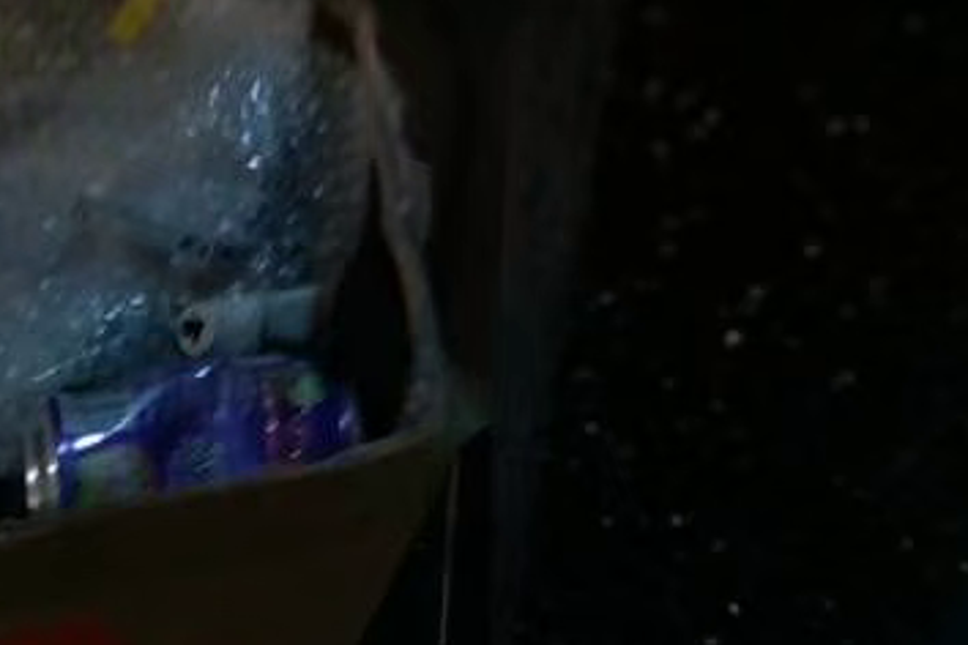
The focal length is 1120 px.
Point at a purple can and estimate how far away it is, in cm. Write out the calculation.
Location: (200, 424)
Endpoints: (26, 463), (349, 391)
Span in pixels = √((349 − 26)² + (463 − 391)²) = 331 px
True span ≈ 9.9 cm
Depth = focal length × true span / span in pixels = 1120 × 9.9 / 331 = 33.5 cm
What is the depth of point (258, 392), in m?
0.362
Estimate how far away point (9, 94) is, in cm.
45.6
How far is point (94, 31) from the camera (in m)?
0.480
